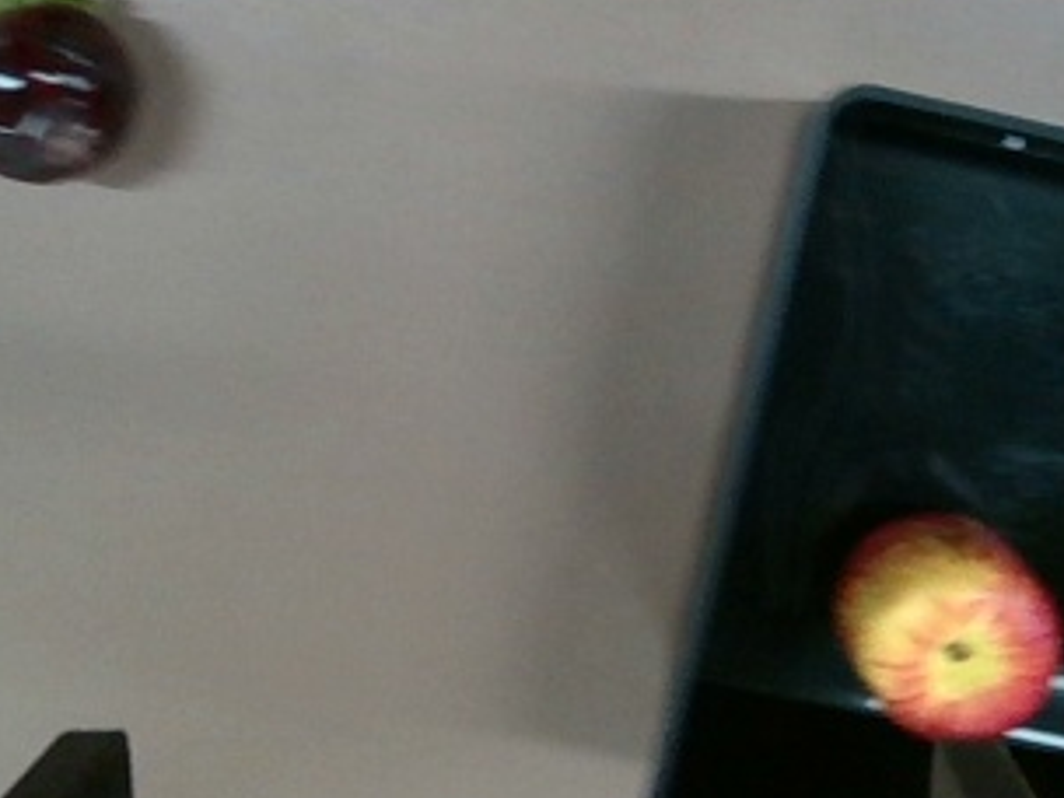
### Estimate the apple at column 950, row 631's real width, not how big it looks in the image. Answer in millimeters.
65

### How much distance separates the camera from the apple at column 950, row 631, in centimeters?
44.0

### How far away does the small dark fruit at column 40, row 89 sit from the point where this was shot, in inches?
16.9

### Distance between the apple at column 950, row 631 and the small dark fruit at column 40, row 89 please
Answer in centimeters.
34.0

